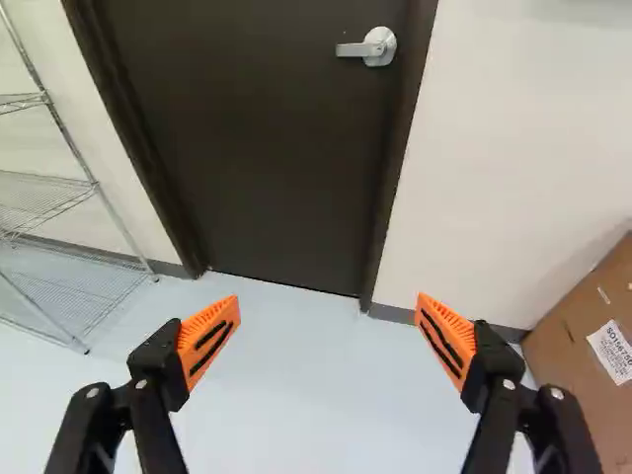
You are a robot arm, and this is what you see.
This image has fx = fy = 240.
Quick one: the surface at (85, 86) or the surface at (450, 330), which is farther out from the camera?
The surface at (85, 86) is farther.

